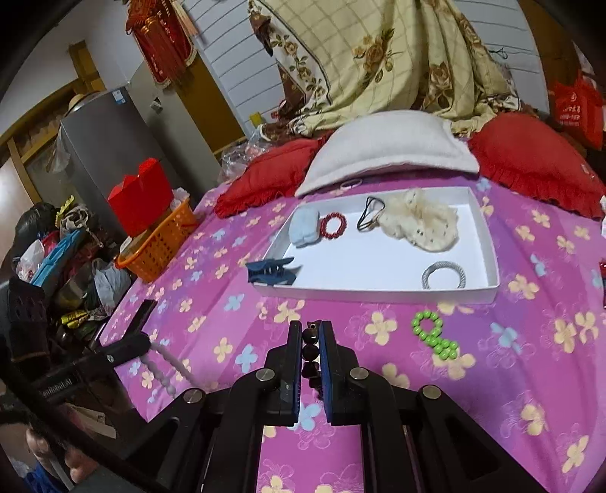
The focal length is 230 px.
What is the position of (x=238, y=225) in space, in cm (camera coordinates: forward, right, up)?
(60.8, -18.2, 12.0)

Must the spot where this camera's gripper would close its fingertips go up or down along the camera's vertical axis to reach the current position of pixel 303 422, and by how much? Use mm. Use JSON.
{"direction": "down", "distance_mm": 123}

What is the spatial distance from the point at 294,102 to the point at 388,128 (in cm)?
69.4

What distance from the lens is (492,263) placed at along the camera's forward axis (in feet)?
0.68

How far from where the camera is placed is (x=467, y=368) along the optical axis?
6.83 inches

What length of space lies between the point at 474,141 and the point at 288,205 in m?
0.51

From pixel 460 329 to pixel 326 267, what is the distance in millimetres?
213

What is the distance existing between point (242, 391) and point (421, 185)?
476 mm

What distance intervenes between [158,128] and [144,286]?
5.157ft

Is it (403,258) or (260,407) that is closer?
(260,407)

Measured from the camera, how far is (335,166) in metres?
0.49

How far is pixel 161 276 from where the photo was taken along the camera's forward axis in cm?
59.6

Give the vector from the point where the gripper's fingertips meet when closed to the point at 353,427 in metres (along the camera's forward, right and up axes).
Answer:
(0.055, 0.045, -0.115)

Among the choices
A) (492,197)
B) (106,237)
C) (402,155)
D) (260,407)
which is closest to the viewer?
(260,407)

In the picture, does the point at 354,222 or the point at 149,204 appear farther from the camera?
the point at 149,204

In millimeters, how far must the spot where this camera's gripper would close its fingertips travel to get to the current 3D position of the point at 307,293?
183

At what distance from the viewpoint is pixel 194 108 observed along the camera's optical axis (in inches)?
45.57

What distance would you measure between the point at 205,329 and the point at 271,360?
12.89 inches

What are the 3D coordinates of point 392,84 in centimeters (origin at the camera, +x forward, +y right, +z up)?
(61.7, 32.2, 68.0)

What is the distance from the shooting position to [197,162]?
154.6cm

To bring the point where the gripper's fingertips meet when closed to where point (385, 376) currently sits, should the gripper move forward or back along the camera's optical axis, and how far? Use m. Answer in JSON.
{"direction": "forward", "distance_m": 0.080}

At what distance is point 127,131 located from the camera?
3.330ft

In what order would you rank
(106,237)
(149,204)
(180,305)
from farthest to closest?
(106,237) > (149,204) > (180,305)

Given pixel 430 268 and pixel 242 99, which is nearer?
pixel 430 268

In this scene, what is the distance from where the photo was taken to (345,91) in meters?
0.77

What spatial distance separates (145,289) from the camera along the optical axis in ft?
1.99

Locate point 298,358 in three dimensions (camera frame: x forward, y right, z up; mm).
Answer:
(92, -3, -37)
